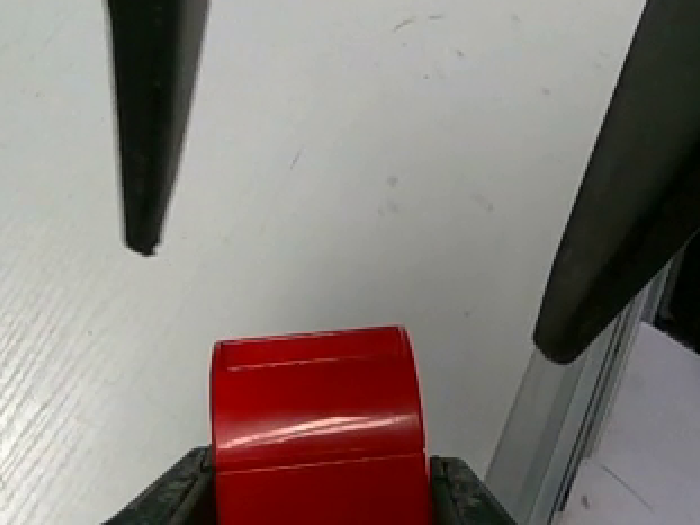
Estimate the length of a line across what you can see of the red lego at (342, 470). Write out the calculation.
Actual size ≈ 3.2 cm
Edge pixels: (217, 481), (426, 464)
Apparent size = √((426 − 217)² + (481 − 464)²) = 210 px
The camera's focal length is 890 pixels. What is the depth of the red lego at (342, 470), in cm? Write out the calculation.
Depth = focal length × actual size ÷ apparent size = 890 × 3.2 ÷ 210 = 13.6 cm
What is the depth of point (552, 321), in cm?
15.2
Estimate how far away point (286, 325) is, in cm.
42.7
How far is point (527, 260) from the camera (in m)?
0.481
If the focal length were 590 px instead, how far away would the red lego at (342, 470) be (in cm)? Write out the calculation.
Depth = focal length × actual size ÷ apparent size = 590 × 3.2 ÷ 210 = 9.0 cm
